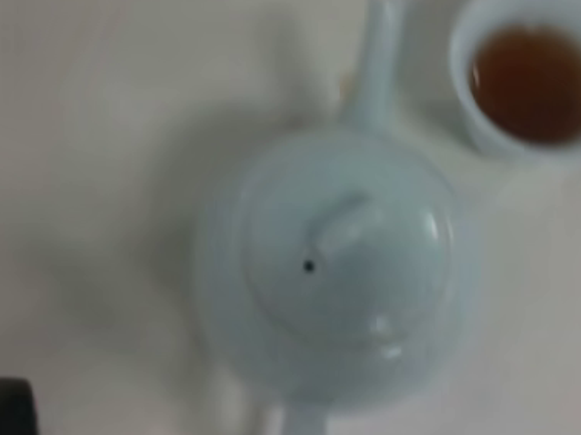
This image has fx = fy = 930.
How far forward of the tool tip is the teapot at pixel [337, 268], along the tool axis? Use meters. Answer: 0.080 meters
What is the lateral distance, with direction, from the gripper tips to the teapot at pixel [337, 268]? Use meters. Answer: Left by 0.003 meters
